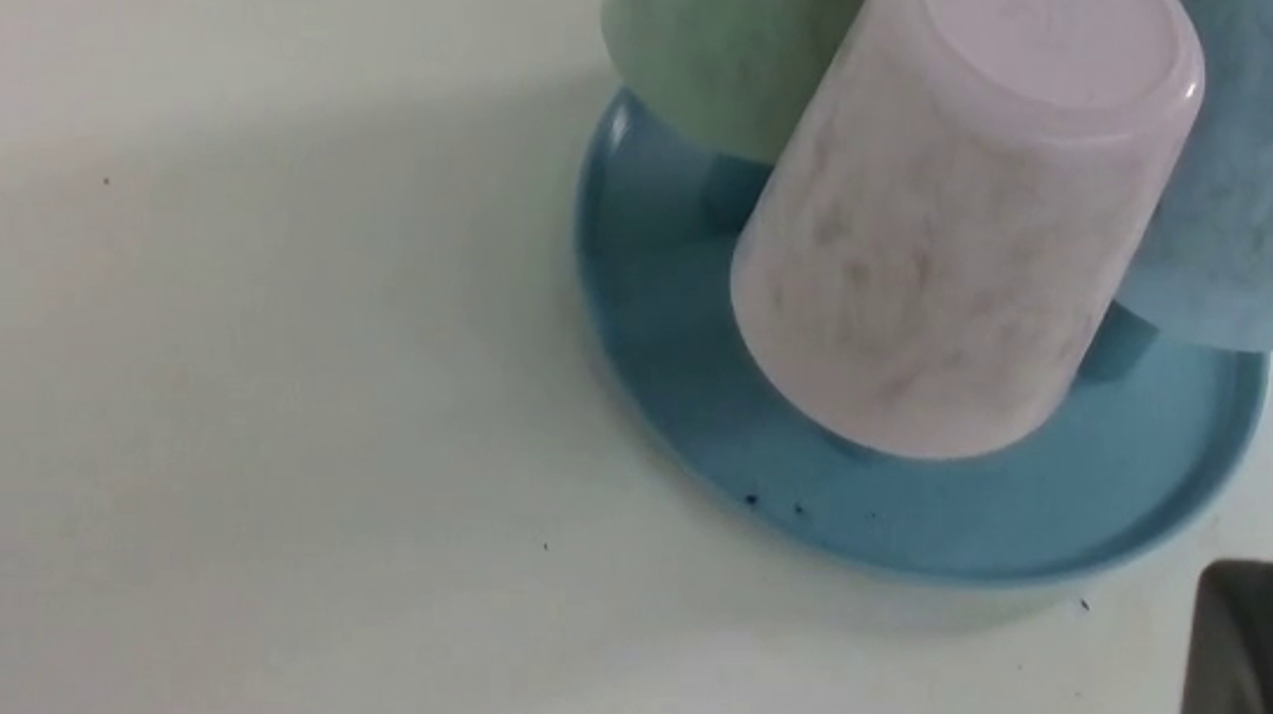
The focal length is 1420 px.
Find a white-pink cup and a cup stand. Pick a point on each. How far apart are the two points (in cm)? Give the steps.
White-pink cup: pixel (967, 187), depth: about 24.2 cm
Cup stand: pixel (1156, 427), depth: about 40.3 cm
Gap across the image: about 9.5 cm
Depth gap = 40.3 - 24.2 = 16.1 cm
Distance = sqrt(gap across the image^2 + depth gap^2) = sqrt(9.5^2 + 16.1^2) = 18.7 cm
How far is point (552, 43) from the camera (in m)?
0.45
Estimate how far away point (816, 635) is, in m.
0.35
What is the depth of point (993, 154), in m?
0.24
